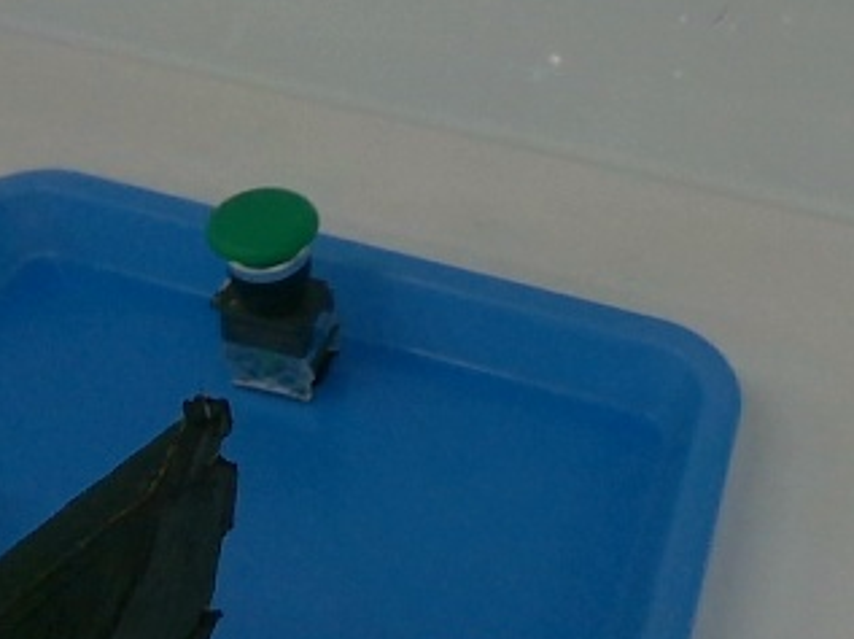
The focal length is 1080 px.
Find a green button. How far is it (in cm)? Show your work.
Position in the image: (259, 227)
Edge pixels: (208, 229), (316, 229)
Size in the image = 316 - 208 = 108 px
True size: about 3.6 cm
Distance = focal length * true size / size in the image = 1080 * 3.6 / 108 = 36.0 cm
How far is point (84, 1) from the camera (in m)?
0.609
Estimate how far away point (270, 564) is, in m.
0.351
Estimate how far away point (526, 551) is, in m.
0.362
